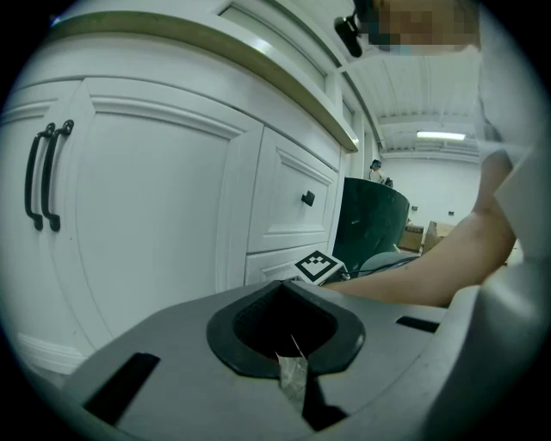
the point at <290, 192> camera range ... 26.0 centimeters
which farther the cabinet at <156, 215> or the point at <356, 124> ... The point at <356, 124>
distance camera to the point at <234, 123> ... 15.7 centimeters
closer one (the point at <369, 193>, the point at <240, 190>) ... The point at <240, 190>
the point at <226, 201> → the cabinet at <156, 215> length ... 9.2 centimeters
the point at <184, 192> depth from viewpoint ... 14.0 centimeters
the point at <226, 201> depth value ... 17.4 centimeters
